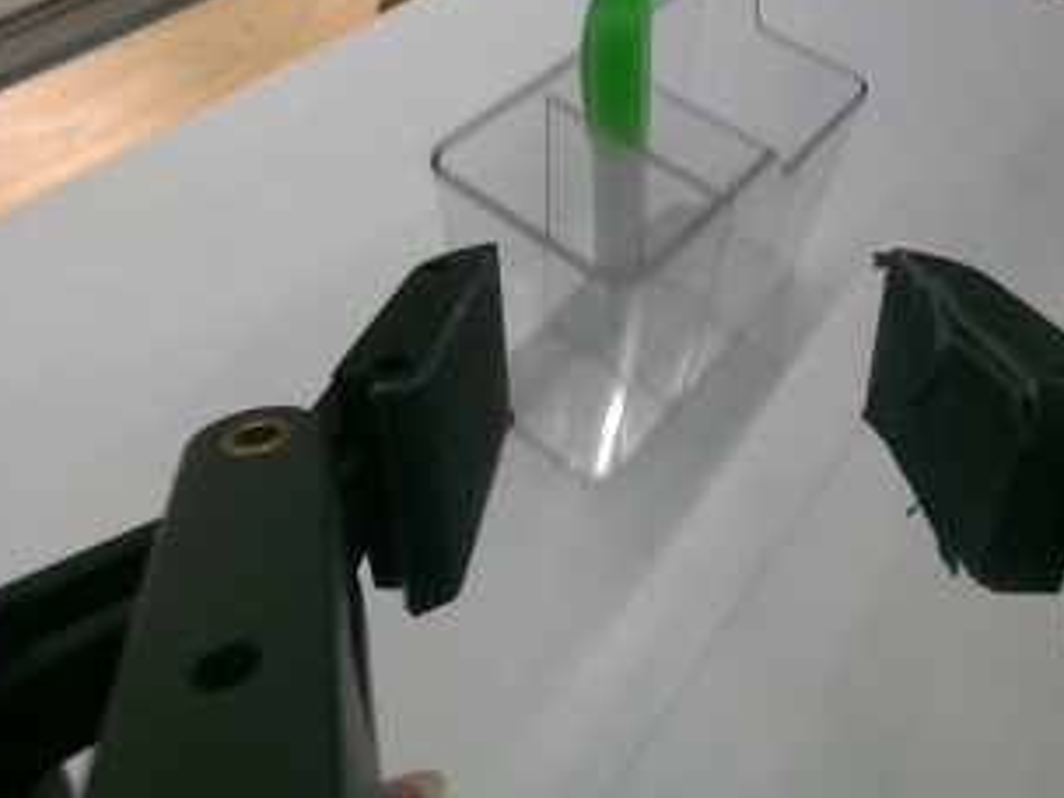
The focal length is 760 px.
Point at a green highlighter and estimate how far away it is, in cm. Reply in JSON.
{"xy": [628, 96], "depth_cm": 19.7}
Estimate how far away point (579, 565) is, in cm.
22.8
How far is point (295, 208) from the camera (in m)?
0.30
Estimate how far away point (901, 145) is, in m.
0.35
